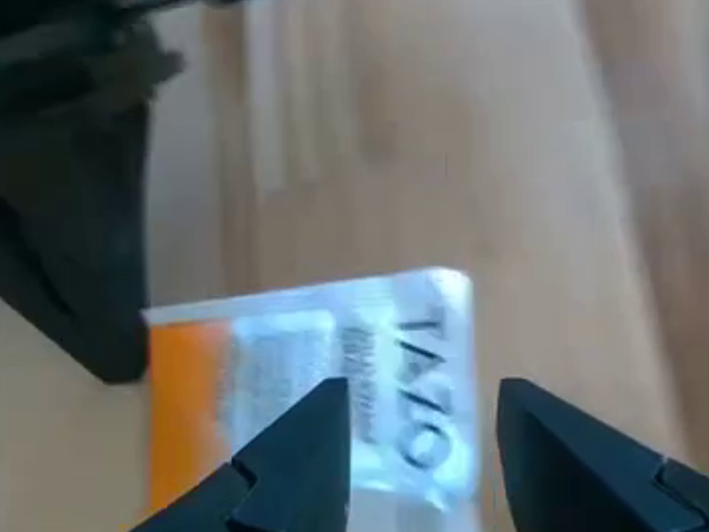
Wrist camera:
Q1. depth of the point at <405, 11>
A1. About 0.166 meters

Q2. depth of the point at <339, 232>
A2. About 0.156 meters

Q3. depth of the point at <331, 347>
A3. About 0.148 meters

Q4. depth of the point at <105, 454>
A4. About 0.165 meters

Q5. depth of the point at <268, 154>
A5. About 0.171 meters

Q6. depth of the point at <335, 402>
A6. About 0.094 meters

